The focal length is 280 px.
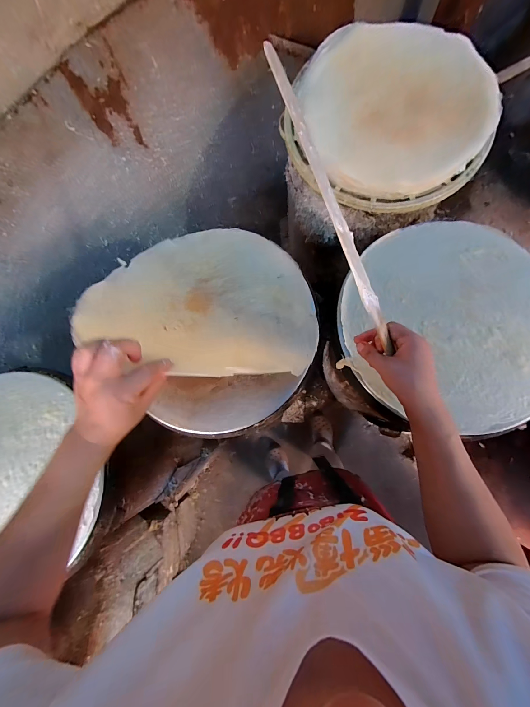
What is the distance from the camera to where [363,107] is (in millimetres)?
565

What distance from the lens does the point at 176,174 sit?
774mm

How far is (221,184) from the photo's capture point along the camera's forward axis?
2.917 ft

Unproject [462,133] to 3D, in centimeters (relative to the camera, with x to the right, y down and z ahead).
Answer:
(38.0, -42.2, 54.6)

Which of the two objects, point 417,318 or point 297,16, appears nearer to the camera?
point 417,318

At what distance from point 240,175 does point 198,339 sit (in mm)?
704

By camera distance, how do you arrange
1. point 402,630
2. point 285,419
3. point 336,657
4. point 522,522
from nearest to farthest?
1. point 336,657
2. point 402,630
3. point 522,522
4. point 285,419

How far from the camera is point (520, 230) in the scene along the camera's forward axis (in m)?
1.421

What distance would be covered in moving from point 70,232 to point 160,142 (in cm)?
30.7

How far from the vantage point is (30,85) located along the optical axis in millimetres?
482

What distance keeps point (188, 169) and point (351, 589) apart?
93.5cm

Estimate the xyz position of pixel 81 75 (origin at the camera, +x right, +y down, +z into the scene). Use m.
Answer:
(-0.334, -0.505, 0.516)

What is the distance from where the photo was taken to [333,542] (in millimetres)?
266

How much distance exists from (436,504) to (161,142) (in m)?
0.900

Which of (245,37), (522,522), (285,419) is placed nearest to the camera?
(522,522)

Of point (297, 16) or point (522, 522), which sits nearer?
point (522, 522)

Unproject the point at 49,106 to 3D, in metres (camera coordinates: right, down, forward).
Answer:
(-0.384, -0.440, 0.506)

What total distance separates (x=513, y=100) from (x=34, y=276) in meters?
2.269

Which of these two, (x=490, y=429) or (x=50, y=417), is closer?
(x=490, y=429)

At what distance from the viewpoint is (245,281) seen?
53.1 cm

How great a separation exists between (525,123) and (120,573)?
2584mm

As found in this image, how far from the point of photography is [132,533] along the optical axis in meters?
0.894

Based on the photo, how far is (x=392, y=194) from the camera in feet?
1.823
